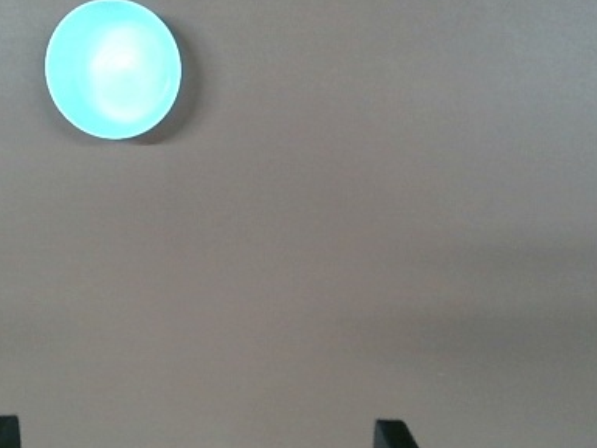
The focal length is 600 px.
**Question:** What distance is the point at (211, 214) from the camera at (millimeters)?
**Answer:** 576 millimeters

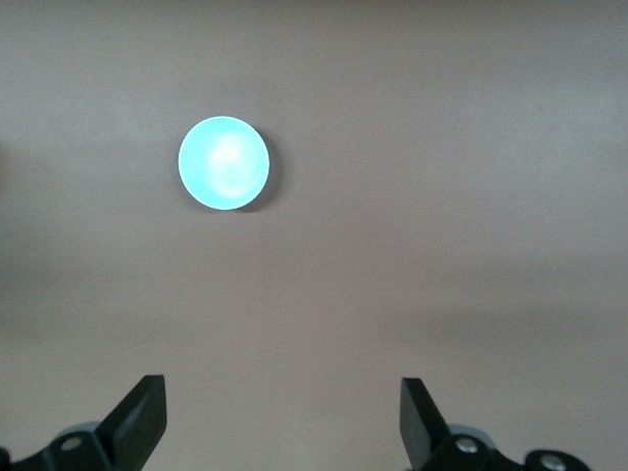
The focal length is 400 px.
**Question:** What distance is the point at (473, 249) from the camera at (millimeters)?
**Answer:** 565 millimeters

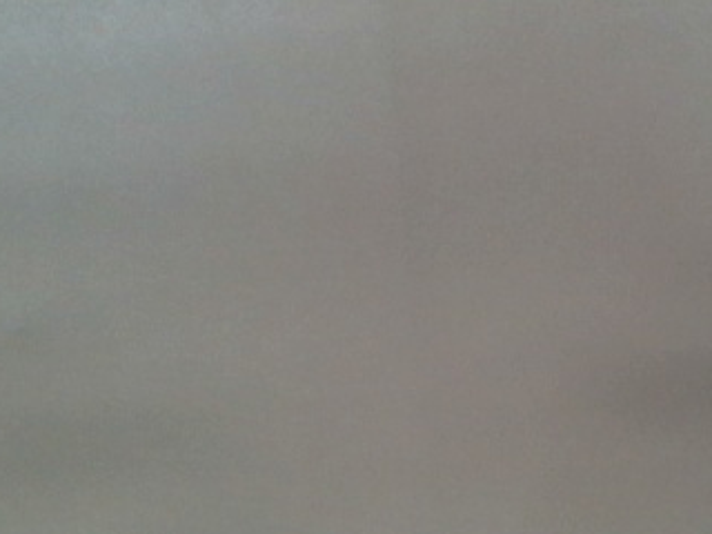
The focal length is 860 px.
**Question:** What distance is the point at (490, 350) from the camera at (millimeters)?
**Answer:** 583 millimeters

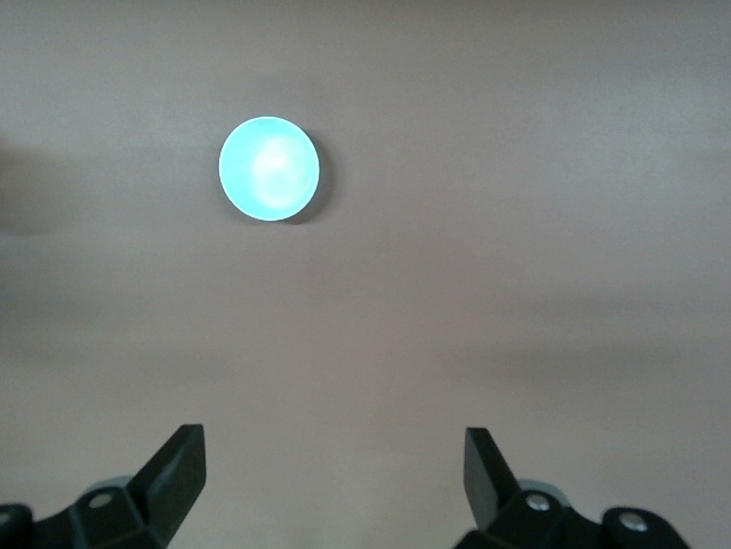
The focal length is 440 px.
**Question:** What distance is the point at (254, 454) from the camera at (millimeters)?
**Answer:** 630 millimeters

